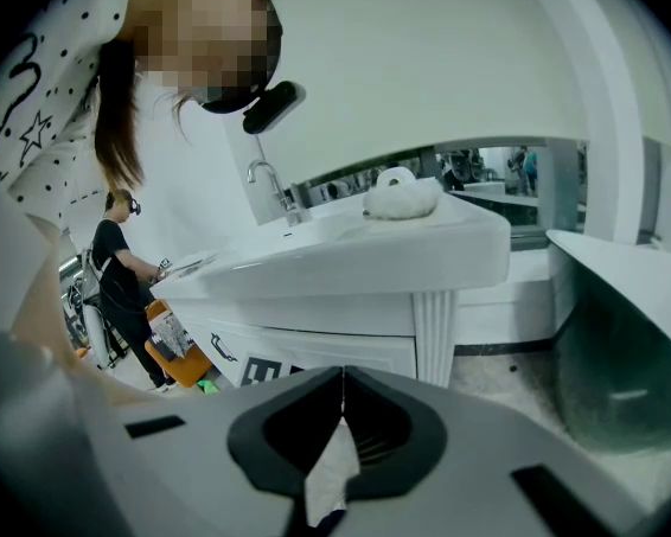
Along the camera's viewing axis, the sink at (356, 261) is 6 inches out.
The point at (286, 357) appears at a camera distance of 14 inches.
Of the point at (260, 315) and the point at (203, 324), the camera is farther from the point at (203, 324).
